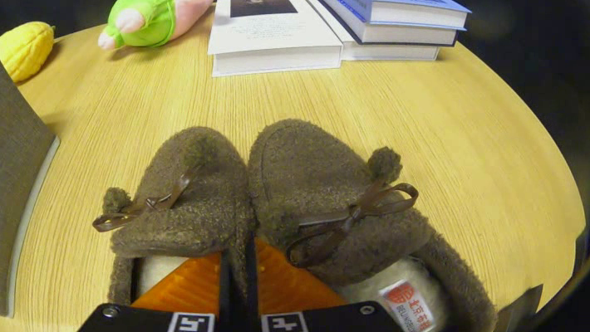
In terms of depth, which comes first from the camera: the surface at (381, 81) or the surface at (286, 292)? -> The nearer one is the surface at (286, 292).
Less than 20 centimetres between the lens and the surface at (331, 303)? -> Yes.
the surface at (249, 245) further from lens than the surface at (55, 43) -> No.
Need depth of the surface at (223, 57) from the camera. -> Looks like 28 centimetres.
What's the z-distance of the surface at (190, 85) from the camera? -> Depth: 30 centimetres.
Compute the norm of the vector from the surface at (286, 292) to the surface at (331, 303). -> ~2 centimetres
